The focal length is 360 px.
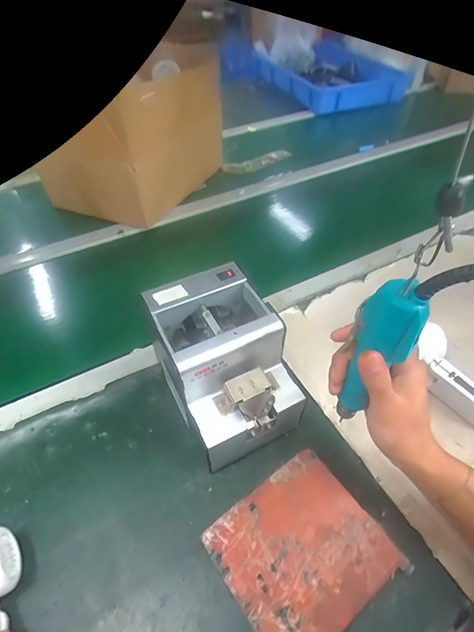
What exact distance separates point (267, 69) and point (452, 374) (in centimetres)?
149.7

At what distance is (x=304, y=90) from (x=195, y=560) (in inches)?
57.00

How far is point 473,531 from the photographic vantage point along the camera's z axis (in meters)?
0.33

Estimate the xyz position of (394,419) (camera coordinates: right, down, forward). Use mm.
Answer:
(137, 90, 310)

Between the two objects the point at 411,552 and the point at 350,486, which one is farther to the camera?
the point at 350,486

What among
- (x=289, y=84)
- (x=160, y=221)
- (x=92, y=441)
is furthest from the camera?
(x=289, y=84)

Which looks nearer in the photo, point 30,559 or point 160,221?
point 30,559

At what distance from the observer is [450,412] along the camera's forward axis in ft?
1.53

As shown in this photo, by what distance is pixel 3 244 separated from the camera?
0.79m

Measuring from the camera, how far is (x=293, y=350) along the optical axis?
53.4cm

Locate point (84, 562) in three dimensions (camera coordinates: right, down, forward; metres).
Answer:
(-0.155, 0.251, 0.363)

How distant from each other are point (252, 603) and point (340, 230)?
1.07 metres

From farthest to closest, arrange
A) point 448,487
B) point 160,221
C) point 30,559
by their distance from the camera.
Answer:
point 160,221 → point 30,559 → point 448,487

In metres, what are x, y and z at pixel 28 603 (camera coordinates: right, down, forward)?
(-0.199, 0.274, 0.340)

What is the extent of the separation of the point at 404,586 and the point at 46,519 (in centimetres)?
37.7

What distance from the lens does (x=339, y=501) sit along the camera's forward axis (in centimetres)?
36.4

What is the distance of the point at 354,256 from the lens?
130.1 centimetres

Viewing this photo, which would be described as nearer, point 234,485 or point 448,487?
point 448,487

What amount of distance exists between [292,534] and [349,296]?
40.0 cm

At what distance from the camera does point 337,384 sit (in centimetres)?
35.5

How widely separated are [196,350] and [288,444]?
181 millimetres

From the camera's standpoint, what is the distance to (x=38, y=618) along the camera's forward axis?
0.33 metres

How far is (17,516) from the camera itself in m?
0.39
